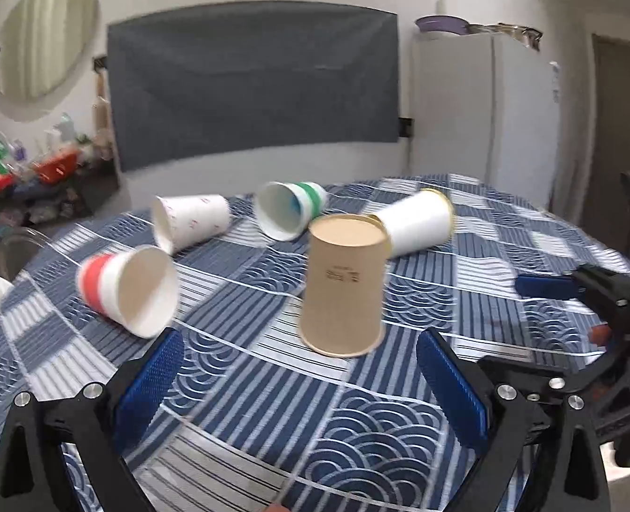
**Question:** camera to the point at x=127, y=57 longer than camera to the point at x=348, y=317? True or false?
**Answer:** true

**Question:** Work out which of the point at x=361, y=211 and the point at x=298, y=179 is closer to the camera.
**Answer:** The point at x=361, y=211 sits closer.

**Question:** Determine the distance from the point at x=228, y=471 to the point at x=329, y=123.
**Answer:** ~113.5 centimetres

